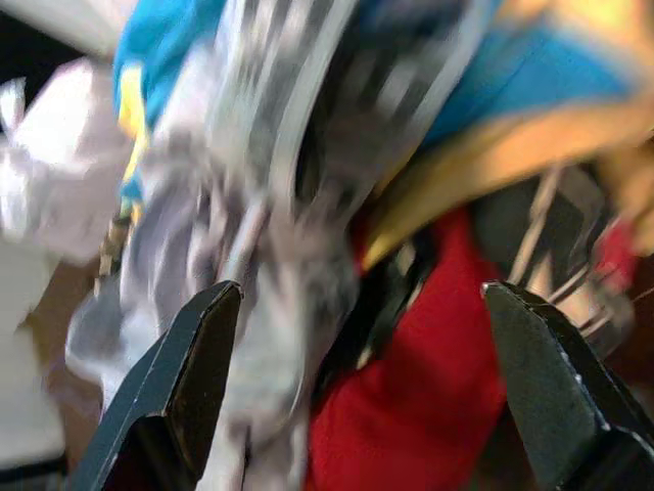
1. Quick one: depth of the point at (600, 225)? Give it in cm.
roughly 13.5 centimeters
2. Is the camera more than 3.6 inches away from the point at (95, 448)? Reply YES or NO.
NO
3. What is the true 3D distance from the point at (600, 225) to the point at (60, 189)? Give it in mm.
roughly 435 millimeters
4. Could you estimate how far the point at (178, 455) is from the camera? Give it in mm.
roughly 71 millimeters
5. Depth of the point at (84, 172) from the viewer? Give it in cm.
roughly 39.1 centimeters
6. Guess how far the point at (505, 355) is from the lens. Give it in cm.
roughly 9.8 centimeters
